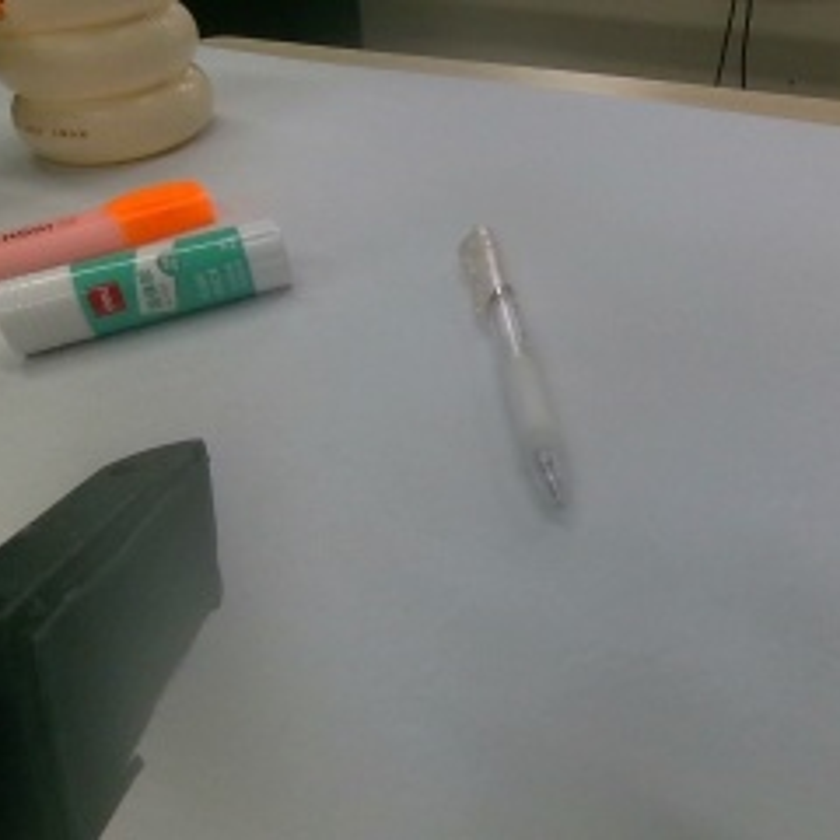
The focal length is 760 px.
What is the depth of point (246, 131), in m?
0.416
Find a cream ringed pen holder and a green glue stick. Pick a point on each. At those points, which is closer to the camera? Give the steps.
Cream ringed pen holder: pixel (89, 57), depth ≈ 35.5 cm
Green glue stick: pixel (127, 288), depth ≈ 25.5 cm
Compare the depths: 25.5 < 35.5
Closer to the camera: green glue stick
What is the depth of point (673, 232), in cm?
29.6
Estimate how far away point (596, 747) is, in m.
0.144
